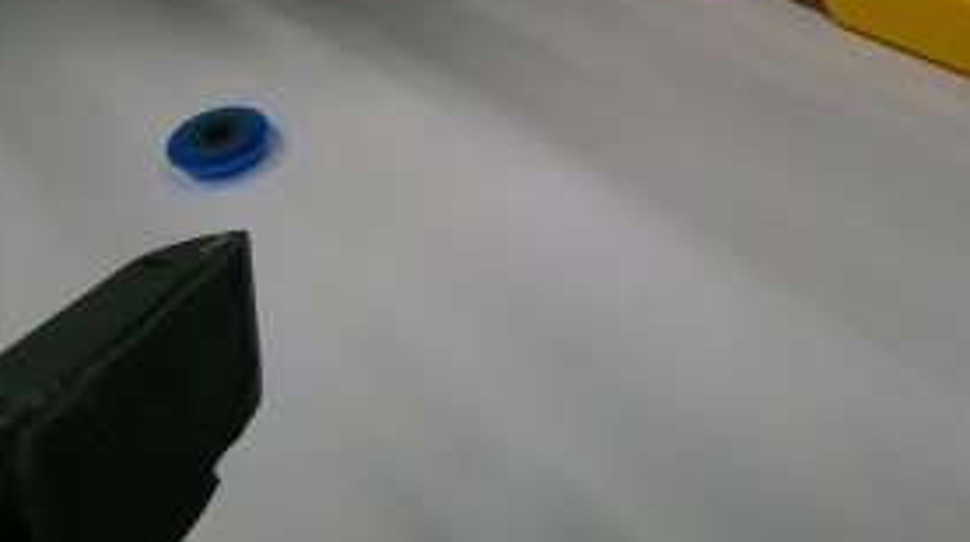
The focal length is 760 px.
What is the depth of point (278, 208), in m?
0.209
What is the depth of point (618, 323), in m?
0.179
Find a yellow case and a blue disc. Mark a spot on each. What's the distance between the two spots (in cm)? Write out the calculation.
Yellow case: at (929, 8), depth: about 23.8 cm
Blue disc: at (218, 141), depth: about 22.0 cm
Offset across the image: about 22.0 cm
Depth offset = 23.8 - 22.0 = 1.8 cm
Straight-line distance = sqrt(offset across the image^2 + depth offset^2) = sqrt(22.0^2 + 1.8^2) = 22.1 cm
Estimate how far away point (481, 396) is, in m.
0.166
